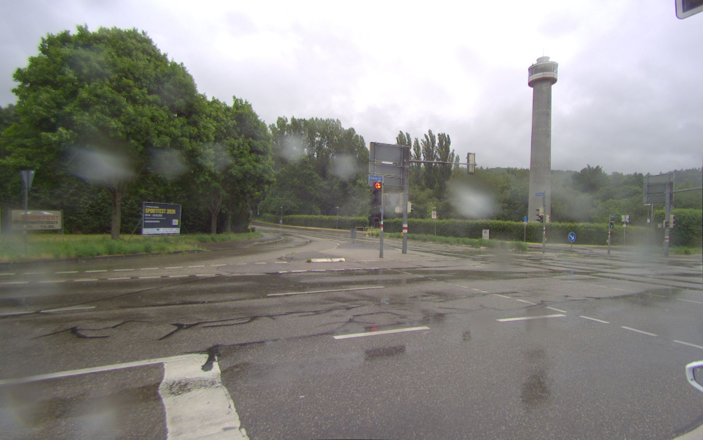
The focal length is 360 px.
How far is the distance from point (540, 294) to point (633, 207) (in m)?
81.3

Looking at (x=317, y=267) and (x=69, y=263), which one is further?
(x=69, y=263)

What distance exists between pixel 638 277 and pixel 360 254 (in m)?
10.4

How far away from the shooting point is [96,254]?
14033 mm

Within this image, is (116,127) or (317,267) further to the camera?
(116,127)

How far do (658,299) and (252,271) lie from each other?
1025cm

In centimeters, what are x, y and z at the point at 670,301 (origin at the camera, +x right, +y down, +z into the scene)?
(664, 160, 758)

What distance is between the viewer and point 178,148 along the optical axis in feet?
67.7

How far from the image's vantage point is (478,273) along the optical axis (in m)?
11.6

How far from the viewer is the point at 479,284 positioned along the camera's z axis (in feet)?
30.9

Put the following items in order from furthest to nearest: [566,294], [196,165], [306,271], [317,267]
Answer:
[196,165], [317,267], [306,271], [566,294]

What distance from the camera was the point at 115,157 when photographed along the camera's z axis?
19680 mm

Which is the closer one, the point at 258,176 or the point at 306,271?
the point at 306,271

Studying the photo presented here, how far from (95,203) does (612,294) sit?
42.7 meters

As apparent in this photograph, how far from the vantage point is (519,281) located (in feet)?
33.3

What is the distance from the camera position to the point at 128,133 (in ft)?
58.1

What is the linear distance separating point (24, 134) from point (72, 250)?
36.5ft

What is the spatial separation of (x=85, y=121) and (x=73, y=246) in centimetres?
644

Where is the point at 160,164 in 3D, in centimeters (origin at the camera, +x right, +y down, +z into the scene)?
(-1305, -379, 2428)

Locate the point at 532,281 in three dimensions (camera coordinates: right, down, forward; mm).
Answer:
(5059, 1597, 10206)

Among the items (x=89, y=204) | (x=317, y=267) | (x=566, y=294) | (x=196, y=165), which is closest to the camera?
(x=566, y=294)

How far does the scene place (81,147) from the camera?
1930 cm

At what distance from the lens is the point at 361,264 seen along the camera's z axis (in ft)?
43.9
